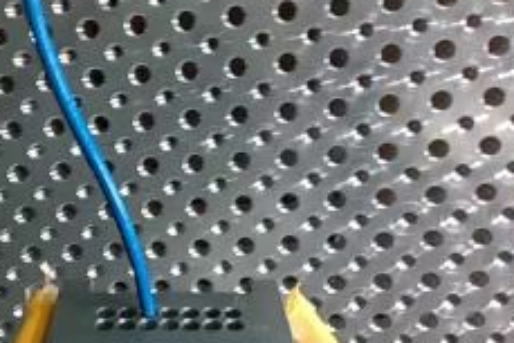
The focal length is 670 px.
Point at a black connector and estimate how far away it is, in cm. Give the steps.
Location: (169, 326)
Endpoints: (48, 332), (290, 332)
Apparent size = 290 - 48 = 242 px
True size ≈ 4.0 cm
Depth = focal length · true size / apparent size = 670 · 4.0 / 242 = 11.1 cm
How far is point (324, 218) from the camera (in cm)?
29.6
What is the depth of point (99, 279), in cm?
32.0
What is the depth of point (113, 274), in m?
0.318
